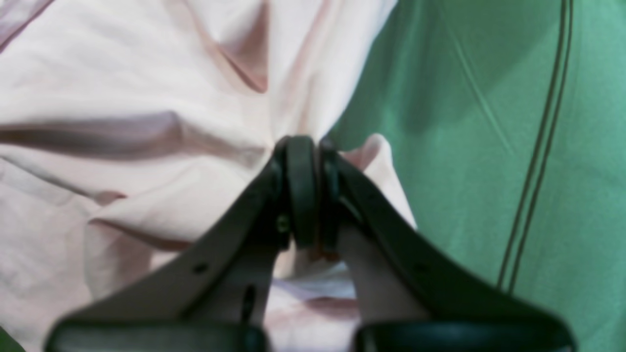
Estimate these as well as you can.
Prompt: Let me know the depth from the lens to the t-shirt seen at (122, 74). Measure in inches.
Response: 7.3in

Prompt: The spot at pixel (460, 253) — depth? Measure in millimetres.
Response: 177mm

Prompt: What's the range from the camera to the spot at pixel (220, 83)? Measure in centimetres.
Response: 17.8cm

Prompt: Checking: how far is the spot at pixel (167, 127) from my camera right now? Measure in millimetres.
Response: 169mm

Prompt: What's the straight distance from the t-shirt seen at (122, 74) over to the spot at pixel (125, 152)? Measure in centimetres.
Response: 5.9cm

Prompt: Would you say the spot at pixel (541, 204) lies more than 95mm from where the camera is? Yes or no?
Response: yes

